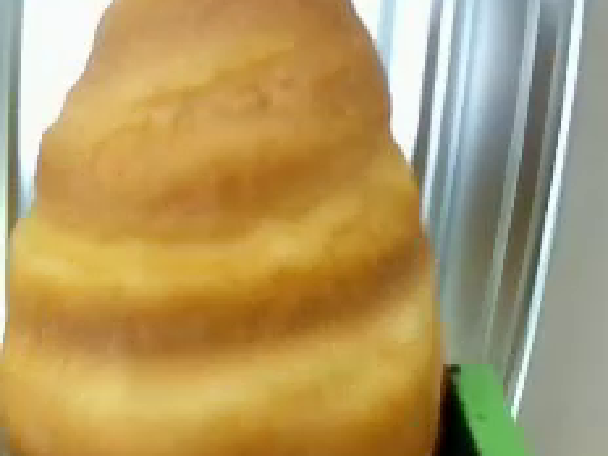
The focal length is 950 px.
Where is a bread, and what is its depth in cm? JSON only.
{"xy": [221, 279], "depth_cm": 11.4}
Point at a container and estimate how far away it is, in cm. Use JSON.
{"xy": [507, 32], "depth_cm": 19.2}
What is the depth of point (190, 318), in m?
0.114
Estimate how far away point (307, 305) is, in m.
0.114
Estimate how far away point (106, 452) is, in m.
0.114
